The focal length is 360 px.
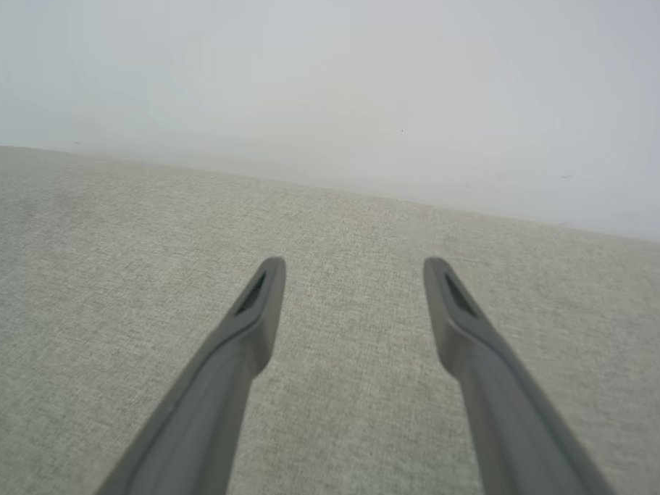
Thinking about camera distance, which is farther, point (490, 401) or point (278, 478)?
point (278, 478)

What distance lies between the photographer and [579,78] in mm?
343

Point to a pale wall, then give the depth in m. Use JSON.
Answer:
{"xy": [393, 83], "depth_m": 0.402}

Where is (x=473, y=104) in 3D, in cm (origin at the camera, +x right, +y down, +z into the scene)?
(16.1, -16.2, 38.8)

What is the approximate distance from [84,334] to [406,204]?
0.814ft

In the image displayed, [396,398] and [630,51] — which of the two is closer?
[396,398]

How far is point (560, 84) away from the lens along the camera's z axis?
351 mm

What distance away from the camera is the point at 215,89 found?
1.552 ft

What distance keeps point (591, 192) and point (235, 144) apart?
466 millimetres

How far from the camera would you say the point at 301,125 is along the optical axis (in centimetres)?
46.6

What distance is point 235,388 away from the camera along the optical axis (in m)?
0.072

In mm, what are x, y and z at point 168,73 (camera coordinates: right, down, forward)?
(-217, -234, 482)

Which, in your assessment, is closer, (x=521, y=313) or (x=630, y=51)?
(x=521, y=313)

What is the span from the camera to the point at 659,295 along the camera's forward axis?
20.9cm

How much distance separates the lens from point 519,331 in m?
0.183

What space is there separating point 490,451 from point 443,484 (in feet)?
0.271

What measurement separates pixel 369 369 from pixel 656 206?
1.439ft

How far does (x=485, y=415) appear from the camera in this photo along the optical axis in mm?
66
